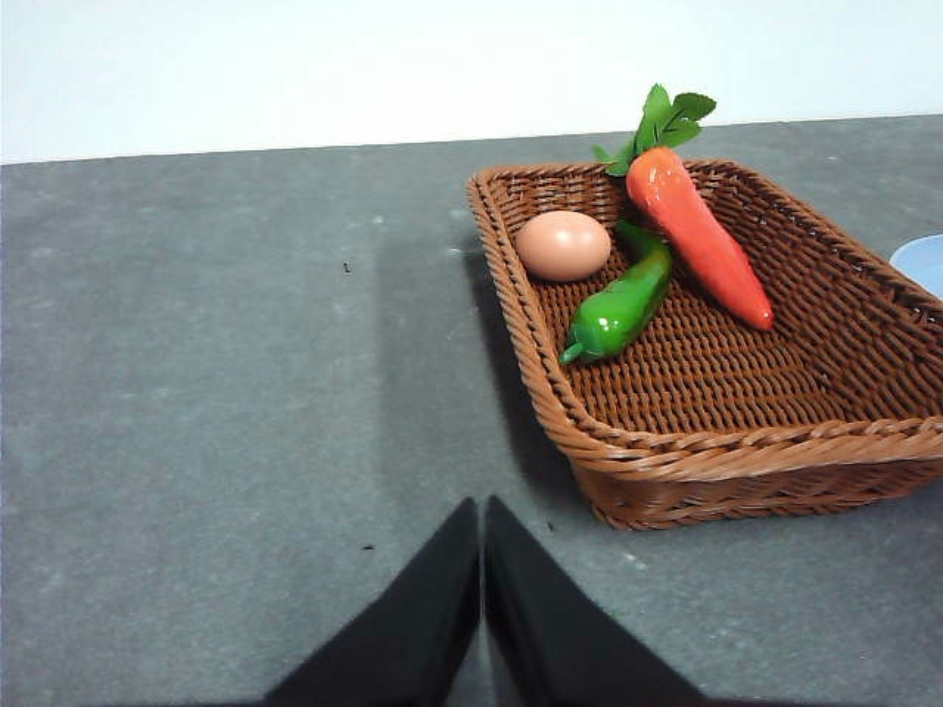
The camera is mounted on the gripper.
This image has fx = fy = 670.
Edge to edge, how wide is the carrot? [centimeters] Number only.
2.9
Tell me the distance between the camera and the carrot. [centimeters] Number only.
40.5
what depth is the green pepper at
[centimeters] Number only.
34.6
Using depth, how far is the carrot near (x=696, y=227) from the green pepper near (x=622, y=305)? [centimeters] Number only.
9.7
